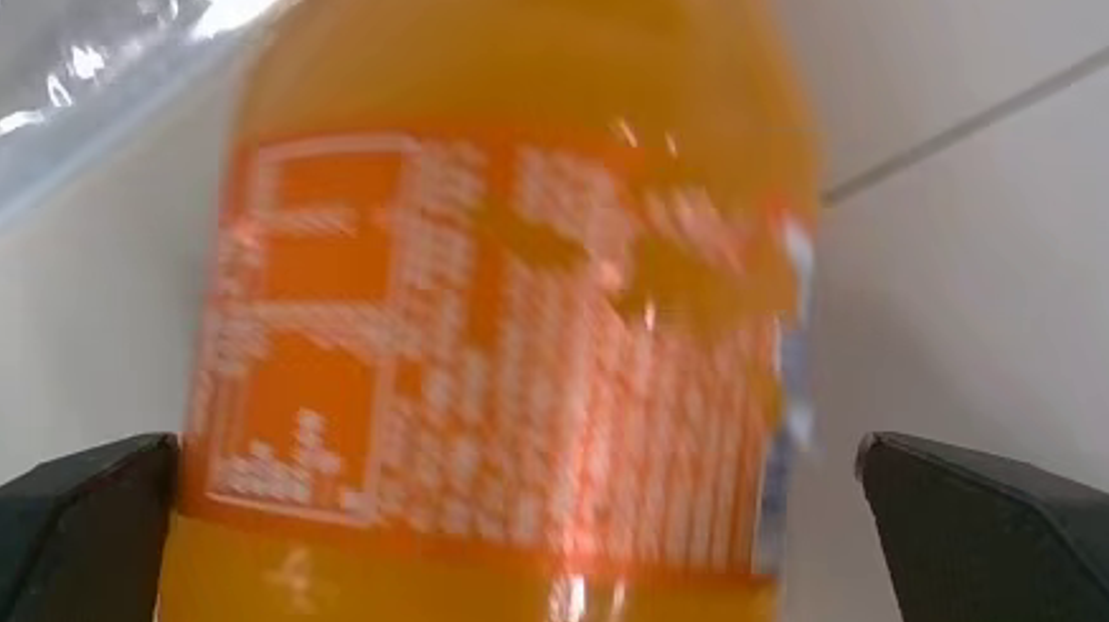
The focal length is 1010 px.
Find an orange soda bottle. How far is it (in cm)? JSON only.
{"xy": [508, 389], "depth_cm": 7.6}
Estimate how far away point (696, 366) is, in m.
0.080
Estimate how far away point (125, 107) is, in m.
0.146
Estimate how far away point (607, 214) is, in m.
0.077
